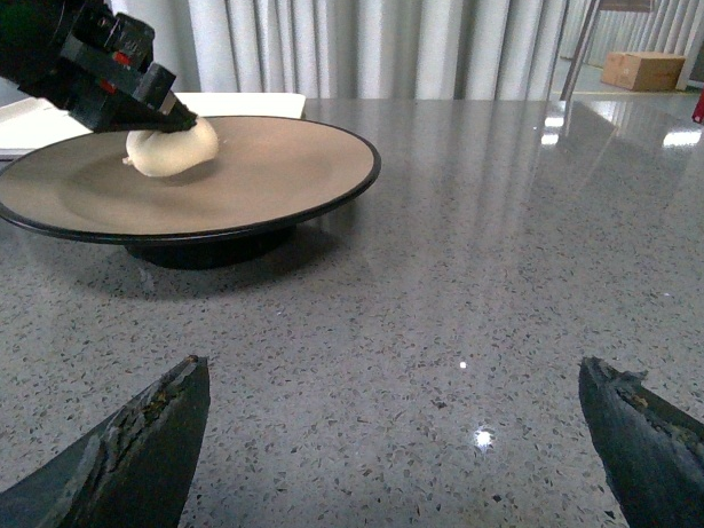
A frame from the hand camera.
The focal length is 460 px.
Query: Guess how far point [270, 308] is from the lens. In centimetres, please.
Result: About 22.4 cm
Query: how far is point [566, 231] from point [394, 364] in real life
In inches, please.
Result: About 7.1 in
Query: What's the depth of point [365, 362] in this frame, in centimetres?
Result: About 19.0 cm
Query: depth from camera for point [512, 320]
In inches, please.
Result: About 8.6 in
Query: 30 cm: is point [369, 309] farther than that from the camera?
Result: Nope
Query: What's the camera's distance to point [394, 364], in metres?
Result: About 0.189 m
